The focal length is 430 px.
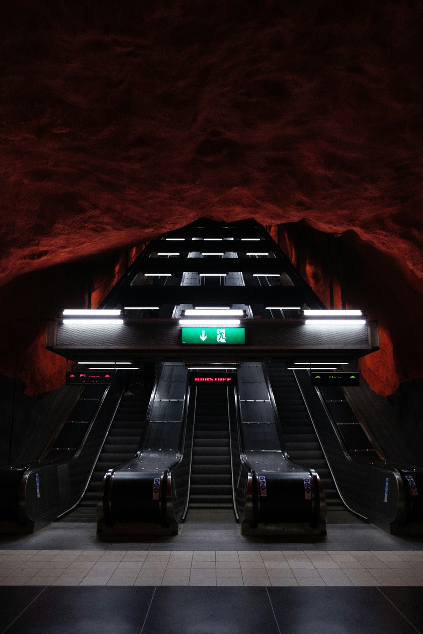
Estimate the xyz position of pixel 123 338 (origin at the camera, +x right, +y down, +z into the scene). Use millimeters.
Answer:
(-1976, 481, 9789)

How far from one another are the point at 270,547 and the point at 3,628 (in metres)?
4.01

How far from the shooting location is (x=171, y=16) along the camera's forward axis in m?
3.50

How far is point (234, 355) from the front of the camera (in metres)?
10.3

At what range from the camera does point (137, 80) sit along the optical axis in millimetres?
4207

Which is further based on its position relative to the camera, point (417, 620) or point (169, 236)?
point (169, 236)

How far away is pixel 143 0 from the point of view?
341 centimetres

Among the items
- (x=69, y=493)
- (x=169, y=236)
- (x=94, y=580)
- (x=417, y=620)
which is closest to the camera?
(x=417, y=620)

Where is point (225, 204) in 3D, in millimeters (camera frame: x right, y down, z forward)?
(230, -1888, 7285)

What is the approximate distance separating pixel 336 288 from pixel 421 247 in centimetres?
758

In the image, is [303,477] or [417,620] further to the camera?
[303,477]

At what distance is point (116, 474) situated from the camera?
25.6 ft

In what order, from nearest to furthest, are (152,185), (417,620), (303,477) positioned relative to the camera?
1. (417,620)
2. (152,185)
3. (303,477)

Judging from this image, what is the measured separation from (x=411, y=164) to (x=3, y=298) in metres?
7.58

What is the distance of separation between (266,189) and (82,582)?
18.9 feet

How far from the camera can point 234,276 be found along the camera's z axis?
1986 cm

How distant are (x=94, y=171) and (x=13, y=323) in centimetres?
546

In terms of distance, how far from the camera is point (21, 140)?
15.6ft

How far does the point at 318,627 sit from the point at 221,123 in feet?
17.0

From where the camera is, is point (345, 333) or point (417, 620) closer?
point (417, 620)

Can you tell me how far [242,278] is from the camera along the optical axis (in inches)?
771

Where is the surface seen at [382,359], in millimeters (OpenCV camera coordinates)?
(4571, 1127, 11648)

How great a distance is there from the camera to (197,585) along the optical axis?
498cm
